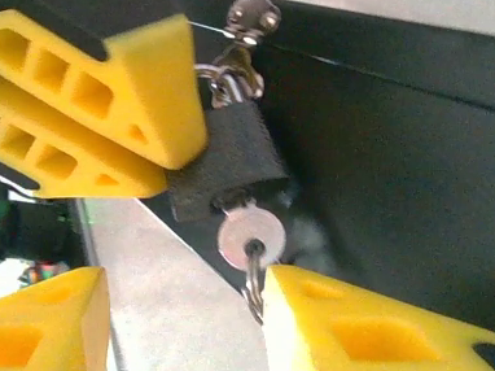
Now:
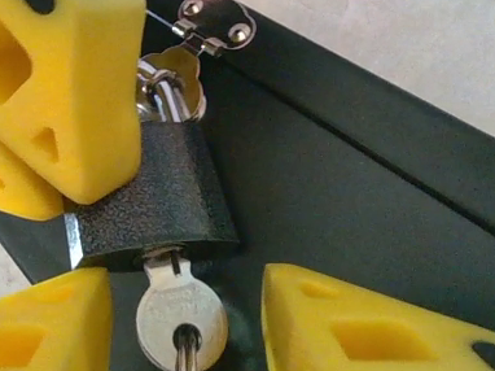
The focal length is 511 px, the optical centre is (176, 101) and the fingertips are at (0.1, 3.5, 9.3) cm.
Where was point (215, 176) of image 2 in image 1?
[267, 133]
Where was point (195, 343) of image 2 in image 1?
[259, 250]
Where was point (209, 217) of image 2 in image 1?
[262, 163]
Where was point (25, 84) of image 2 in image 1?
[112, 103]
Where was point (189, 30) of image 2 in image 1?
[237, 31]
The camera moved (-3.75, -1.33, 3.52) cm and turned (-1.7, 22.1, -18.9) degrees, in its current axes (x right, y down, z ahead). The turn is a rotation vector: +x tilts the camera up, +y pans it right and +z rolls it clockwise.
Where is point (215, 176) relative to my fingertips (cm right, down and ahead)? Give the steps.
Match in image 1: (267, 133)
Lens distortion: small
Corrected for the turn = (267, 133) rotated by (1.7, -22.1, 18.9) degrees = (58, 113)
Parallax in x = 58 − 215 = -157 px
Pixels from centre = 58 − 176 = -118 px
Depth = (focal length × move right − pixels from centre × move ahead) / parallax = (511 × (-3.75) − (-118) × 3.52) / (-157) = (-1916.25 − (-415.36)) / (-157) = -1500.89 / (-157) = 9.6 cm
Right of the camera = (x − centre x) × depth / focal length = (215 − 176) × 9.6 / 511 = 0.7 cm
Down from the camera = (y − centre y) × depth / focal length = (176 − 101) × 9.6 / 511 = 1.4 cm
Offset = (right, down, depth) − fingertips = (0.7, 1.4, 9.6) − (0.1, 3.5, 9.3) = (0.6, -2.1, 0.3) cm
Would the fingertips close on that exact spot? maybe
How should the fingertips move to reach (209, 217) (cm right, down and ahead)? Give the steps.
Match in image 1: (262, 163)
Lens distortion: small
Corrected for the turn = (262, 163) rotated by (1.7, -22.1, 18.9) degrees = (43, 141)
Parallax in x = 43 − 209 = -166 px
Pixels from centre = 43 − 176 = -133 px
Depth = (focal length × move right − pixels from centre × move ahead) / parallax = (511 × (-3.75) − (-133) × 3.52) / (-166) = (-1916.25 − (-468.16)) / (-166) = -1448.09 / (-166) = 8.7 cm
Right of the camera = (x − centre x) × depth / focal length = (209 − 176) × 8.7 / 511 = 0.6 cm
Down from the camera = (y − centre y) × depth / focal length = (217 − 101) × 8.7 / 511 = 2.0 cm
Offset = (right, down, depth) − fingertips = (0.6, 2.0, 8.7) − (0.1, 3.5, 9.3) = (0.5, -1.5, -0.6) cm
Would the fingertips close on that exact spot? maybe
